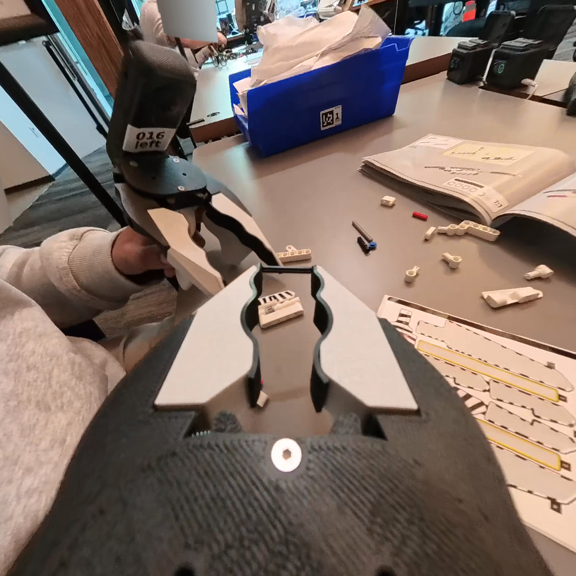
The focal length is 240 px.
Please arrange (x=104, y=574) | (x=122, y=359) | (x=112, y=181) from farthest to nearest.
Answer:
(x=112, y=181) > (x=122, y=359) > (x=104, y=574)

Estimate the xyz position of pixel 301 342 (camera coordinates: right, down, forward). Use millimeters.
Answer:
(11, 44, 196)

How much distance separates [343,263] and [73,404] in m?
0.255

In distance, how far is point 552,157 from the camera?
0.249 m

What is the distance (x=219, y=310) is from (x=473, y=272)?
0.218 meters

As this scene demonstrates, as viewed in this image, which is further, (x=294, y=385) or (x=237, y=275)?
(x=237, y=275)

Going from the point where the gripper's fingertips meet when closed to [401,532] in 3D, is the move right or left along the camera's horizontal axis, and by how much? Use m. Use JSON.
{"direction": "right", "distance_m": 0.019}

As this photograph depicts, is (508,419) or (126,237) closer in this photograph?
(508,419)

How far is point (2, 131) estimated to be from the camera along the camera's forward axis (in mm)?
2636

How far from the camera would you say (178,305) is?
249mm

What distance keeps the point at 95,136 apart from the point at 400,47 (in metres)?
5.048

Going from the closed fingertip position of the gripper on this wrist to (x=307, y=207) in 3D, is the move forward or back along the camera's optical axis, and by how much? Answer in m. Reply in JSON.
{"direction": "forward", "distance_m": 0.168}

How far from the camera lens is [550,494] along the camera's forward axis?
0.384 ft

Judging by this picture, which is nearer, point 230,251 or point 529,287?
point 529,287

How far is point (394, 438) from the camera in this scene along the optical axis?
0.185 ft

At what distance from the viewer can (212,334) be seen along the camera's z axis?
0.277 ft

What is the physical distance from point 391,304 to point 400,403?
146 millimetres

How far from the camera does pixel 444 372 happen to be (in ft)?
0.524

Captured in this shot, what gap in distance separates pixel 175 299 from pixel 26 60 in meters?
4.137

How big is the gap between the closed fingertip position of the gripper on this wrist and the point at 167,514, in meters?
0.125

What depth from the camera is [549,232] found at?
0.218 meters

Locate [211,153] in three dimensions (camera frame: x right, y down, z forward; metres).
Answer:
(-0.166, -0.292, 0.525)

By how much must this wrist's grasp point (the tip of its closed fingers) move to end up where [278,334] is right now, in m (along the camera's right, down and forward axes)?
(-0.008, 0.054, 0.053)

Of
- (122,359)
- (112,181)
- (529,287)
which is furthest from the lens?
(112,181)

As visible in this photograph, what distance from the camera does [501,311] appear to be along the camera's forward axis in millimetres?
180

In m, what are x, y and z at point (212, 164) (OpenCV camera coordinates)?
(-0.150, -0.246, 0.482)

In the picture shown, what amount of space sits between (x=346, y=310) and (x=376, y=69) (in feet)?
1.603
